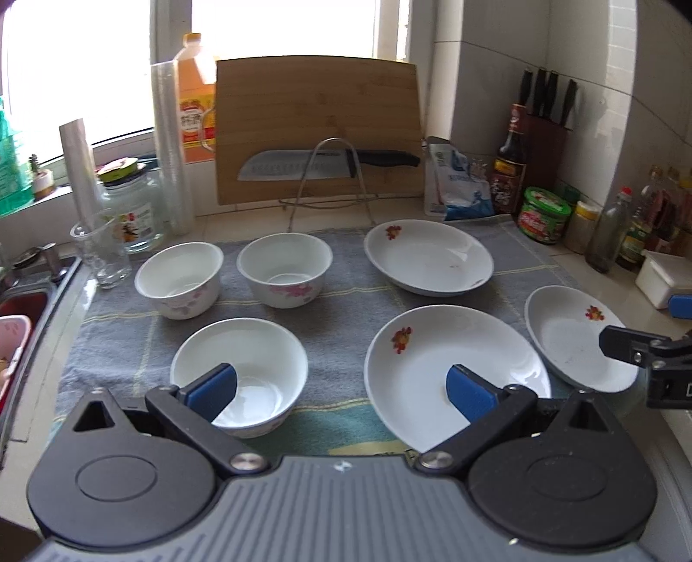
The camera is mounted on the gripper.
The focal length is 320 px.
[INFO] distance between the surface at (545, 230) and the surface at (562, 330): 265 mm.
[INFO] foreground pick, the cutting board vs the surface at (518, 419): The surface at (518, 419).
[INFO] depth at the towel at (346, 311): 376 mm.
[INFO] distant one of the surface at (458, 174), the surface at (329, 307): The surface at (458, 174).
